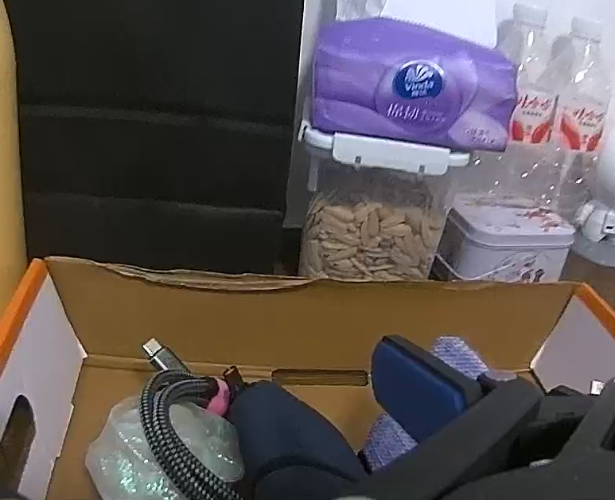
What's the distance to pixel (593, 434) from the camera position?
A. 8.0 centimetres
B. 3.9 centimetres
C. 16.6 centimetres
A.
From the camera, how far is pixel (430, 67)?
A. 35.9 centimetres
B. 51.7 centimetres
A.
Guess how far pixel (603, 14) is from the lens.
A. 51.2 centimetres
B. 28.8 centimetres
A.
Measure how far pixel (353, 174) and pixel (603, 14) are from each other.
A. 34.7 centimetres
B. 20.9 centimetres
A.
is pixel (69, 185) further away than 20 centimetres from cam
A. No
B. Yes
B.
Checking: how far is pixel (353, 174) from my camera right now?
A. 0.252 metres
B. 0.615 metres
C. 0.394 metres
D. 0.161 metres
C.
